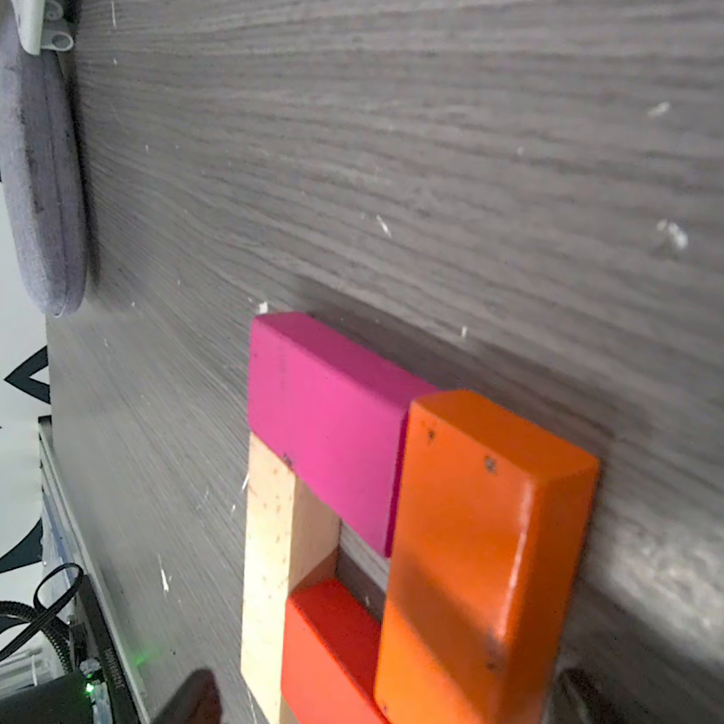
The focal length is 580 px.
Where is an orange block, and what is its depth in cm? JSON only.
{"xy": [493, 486], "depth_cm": 8.5}
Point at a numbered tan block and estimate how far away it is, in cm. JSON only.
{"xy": [290, 519], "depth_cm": 13.9}
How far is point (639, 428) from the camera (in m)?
0.082
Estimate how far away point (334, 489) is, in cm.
12.0
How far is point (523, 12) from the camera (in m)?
0.090
